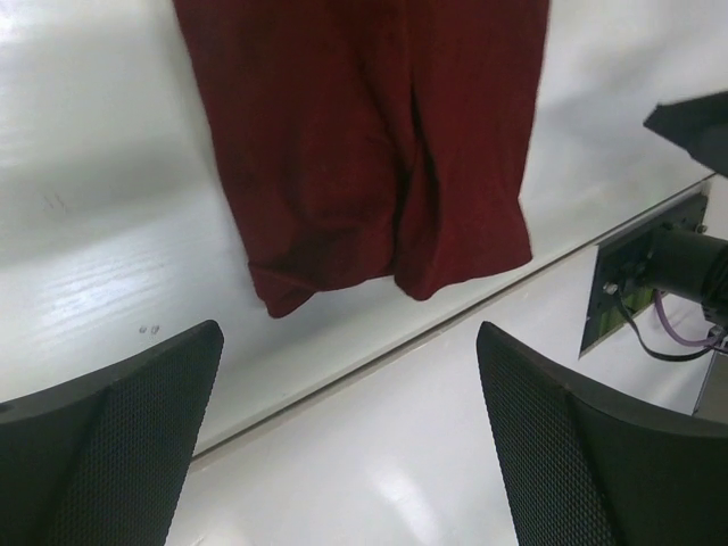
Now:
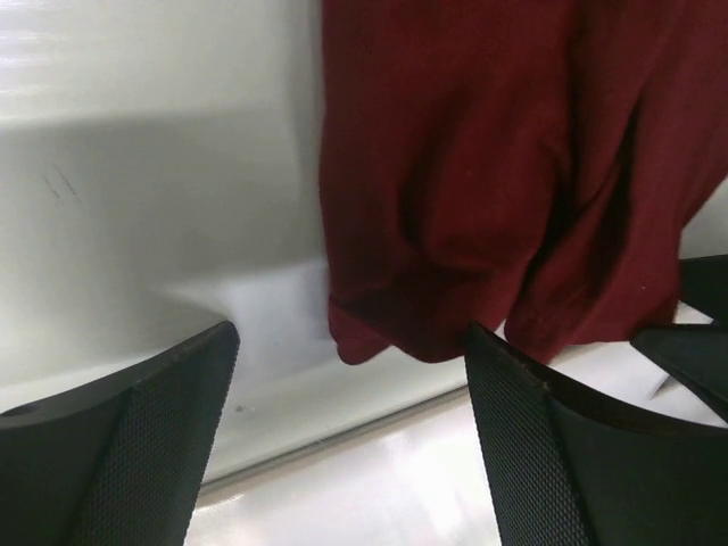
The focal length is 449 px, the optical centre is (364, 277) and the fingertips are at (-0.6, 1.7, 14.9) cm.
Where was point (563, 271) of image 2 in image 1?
[417, 219]
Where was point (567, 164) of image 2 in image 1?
[392, 147]
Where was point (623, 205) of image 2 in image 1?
[432, 167]
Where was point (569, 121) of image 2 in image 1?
[381, 119]
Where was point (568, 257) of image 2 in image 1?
[417, 208]
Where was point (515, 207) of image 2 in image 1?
[365, 177]
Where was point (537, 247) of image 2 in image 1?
[393, 206]
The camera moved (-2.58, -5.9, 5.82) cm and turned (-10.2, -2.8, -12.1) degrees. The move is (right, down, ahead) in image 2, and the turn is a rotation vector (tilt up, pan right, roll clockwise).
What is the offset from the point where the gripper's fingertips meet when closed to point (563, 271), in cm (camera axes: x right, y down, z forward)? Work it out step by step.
Match in image 1: (417, 219)
Lens distortion: small
Corrected for the turn = (417, 219) rotated by (10.2, 2.8, 12.1) degrees = (462, 150)
Disparity in y = 150 − 271 = -121 px
Pixels from centre = 150 − 277 = -127 px
Depth = (focal length × move down − pixels from centre × move ahead) / disparity = (449 × (-5.9) − (-127) × 5.82) / (-121) = (-2649.1 − (-739.14)) / (-121) = -1909.96 / (-121) = 15.8 cm
Right of the camera = (x − centre x) × depth / focal length = (563 − 364) × 15.8 / 449 = 7.0 cm
Down from the camera = (y − centre y) × depth / focal length = (271 − 277) × 15.8 / 449 = -0.2 cm
Offset = (right, down, depth) − fingertips = (7.0, -0.2, 15.8) − (-0.6, 1.7, 14.9) = (7.6, -1.9, 0.9) cm
Between the fingers? no
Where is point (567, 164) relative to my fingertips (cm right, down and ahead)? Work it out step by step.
Match in image 1: (392, 147)
Lens distortion: small
Corrected for the turn = (392, 147) rotated by (10.2, 2.8, 12.1) degrees = (454, 66)
Disparity in x = 454 − 567 = -113 px
Pixels from centre = 454 − 364 = 90 px
Depth = (focal length × move right − pixels from centre × move ahead) / disparity = (449 × (-2.58) − 90 × 5.82) / (-113) = (-1158.42 − 523.8) / (-113) = -1682.22 / (-113) = 14.9 cm
Right of the camera = (x − centre x) × depth / focal length = (567 − 364) × 14.9 / 449 = 6.7 cm
Down from the camera = (y − centre y) × depth / focal length = (164 − 277) × 14.9 / 449 = -3.7 cm
Offset = (right, down, depth) − fingertips = (6.7, -3.7, 14.9) − (-0.6, 1.7, 14.9) = (7.3, -5.4, 0.0) cm
Between the fingers? no
